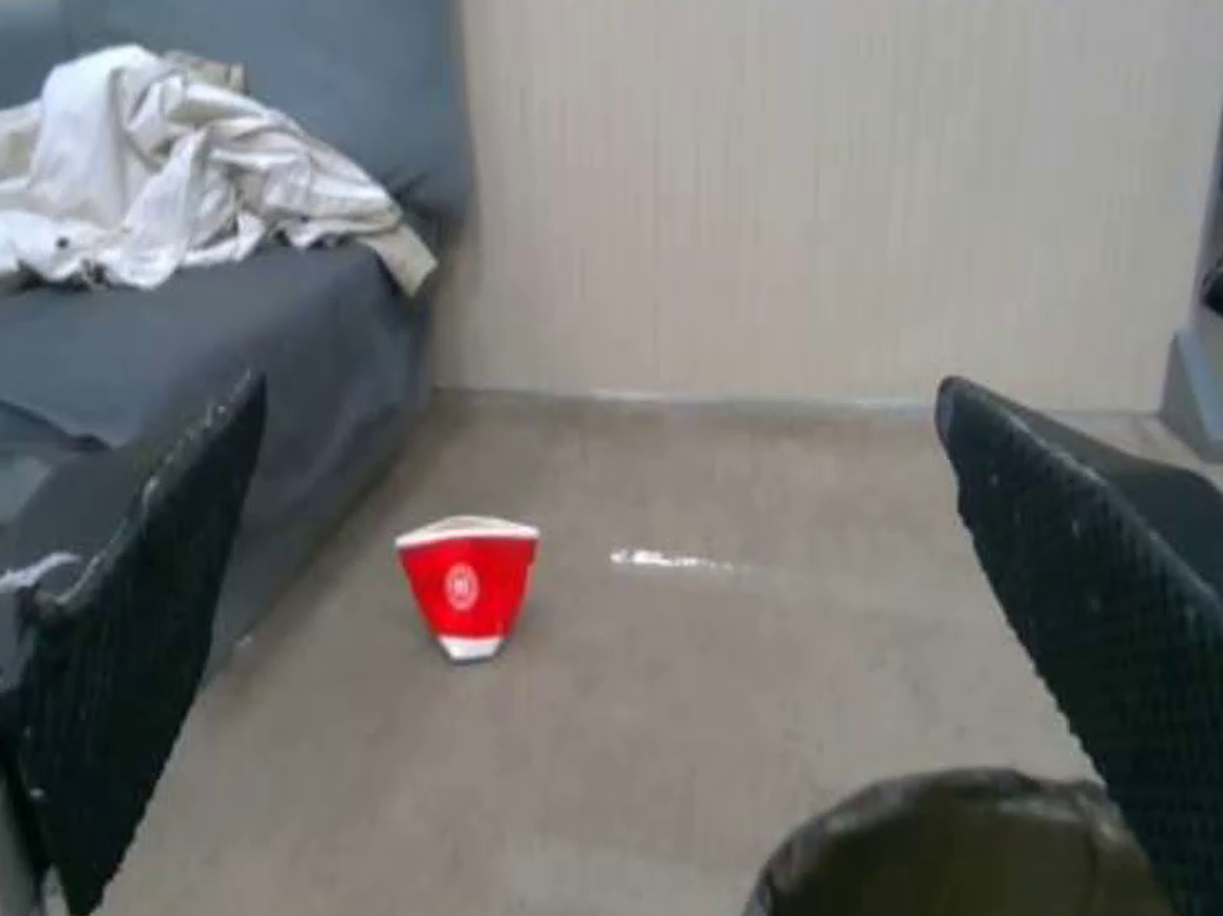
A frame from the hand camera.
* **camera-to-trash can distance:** 35 centimetres
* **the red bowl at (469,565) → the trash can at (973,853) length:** 57 centimetres
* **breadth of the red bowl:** 13 centimetres
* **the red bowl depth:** 87 centimetres
